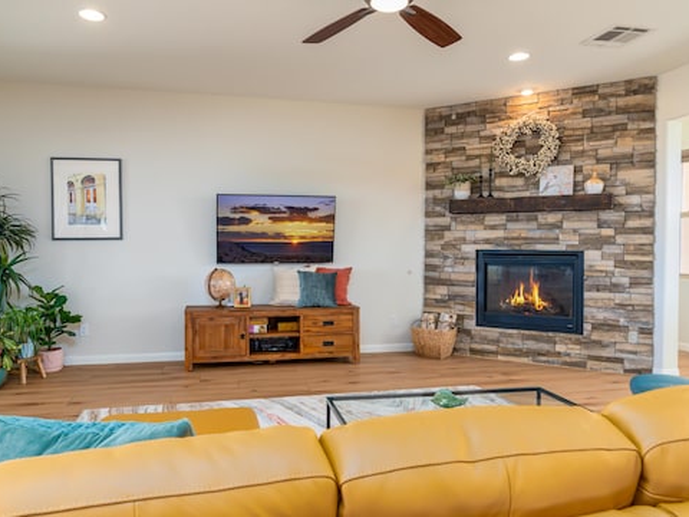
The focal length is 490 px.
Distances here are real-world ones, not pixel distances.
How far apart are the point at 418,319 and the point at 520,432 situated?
4751 millimetres

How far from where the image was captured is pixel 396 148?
5.53m

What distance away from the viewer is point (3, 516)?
643mm

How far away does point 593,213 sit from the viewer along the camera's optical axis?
494 cm

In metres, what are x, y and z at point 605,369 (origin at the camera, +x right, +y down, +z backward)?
(2.48, 1.06, -4.88)

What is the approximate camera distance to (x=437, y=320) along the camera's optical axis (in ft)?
17.8

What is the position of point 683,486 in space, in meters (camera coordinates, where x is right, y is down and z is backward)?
(0.63, 0.42, -0.96)

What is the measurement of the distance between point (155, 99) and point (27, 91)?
45.7 inches

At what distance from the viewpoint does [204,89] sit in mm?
4779

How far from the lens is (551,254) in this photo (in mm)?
5111

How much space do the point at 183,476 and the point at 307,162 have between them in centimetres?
474

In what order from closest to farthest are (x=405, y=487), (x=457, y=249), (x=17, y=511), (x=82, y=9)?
(x=17, y=511) < (x=405, y=487) < (x=82, y=9) < (x=457, y=249)

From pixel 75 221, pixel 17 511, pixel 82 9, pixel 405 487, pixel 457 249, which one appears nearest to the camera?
pixel 17 511

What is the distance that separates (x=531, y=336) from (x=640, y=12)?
302 centimetres

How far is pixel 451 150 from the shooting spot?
17.9 ft

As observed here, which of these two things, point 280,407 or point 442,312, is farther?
point 442,312

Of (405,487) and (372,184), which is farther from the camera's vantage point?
(372,184)

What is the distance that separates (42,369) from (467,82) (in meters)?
4.66

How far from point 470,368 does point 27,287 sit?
169 inches

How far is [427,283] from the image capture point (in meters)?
5.63

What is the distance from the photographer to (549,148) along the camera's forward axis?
197 inches

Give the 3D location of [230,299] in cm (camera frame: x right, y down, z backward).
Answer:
(-114, 41, -487)
